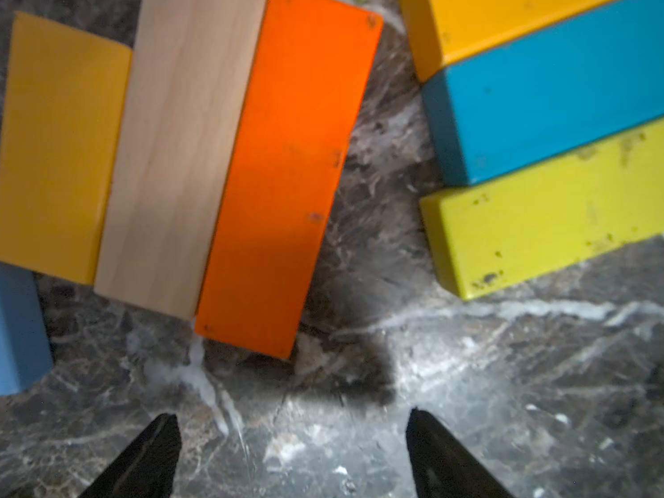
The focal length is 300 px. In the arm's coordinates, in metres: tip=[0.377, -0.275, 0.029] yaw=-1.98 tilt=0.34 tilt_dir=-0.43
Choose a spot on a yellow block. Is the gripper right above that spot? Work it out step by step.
Yellow block: at (638, 184)
Going straight down, the gripper lands at: (288, 403)
Offset right in the picture ≈ 0.094 m
Offset up in the picture ≈ 0.069 m
Picture right, in the arm's axes = (cos(yaw), sin(yaw)) = (cos(-1.98), sin(-1.98)) = (-0.398, -0.917)
Picture up, in the arm's axes = (-sin(yaw), cos(yaw)) = (0.917, -0.398)
Move = offset right · picture right + offset up · picture up = 0.094 · (-0.398, -0.917) + 0.069 · (0.917, -0.398) = (0.026, -0.114) m
Goal = tip + move = (0.377, -0.275) + (0.026, -0.114) = (0.403, -0.389) m
Distance to move = √(0.026² + (-0.114)²) = 0.117 m
Lined up (within 0.02 m)? 0.117 ≥ 0.02, so no
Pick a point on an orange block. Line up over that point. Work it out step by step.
Orange block: at (318, 41)
Going straight down, the gripper lands at: (288, 403)
Offset right in the picture ≈ 0.008 m
Offset up in the picture ≈ 0.103 m
Picture right, in the arm's axes = (cos(yaw), sin(yaw)) = (cos(-1.98), sin(-1.98)) = (-0.398, -0.917)
Picture up, in the arm's axes = (-sin(yaw), cos(yaw)) = (0.917, -0.398)
Move = offset right · picture right + offset up · picture up = 0.008 · (-0.398, -0.917) + 0.103 · (0.917, -0.398) = (0.091, -0.048) m
Goal = tip + move = (0.377, -0.275) + (0.091, -0.048) = (0.468, -0.323) m
Distance to move = √(0.091² + (-0.048)²) = 0.103 m
Lined up already (within 0.02 m)? 0.103 ≥ 0.02, so no
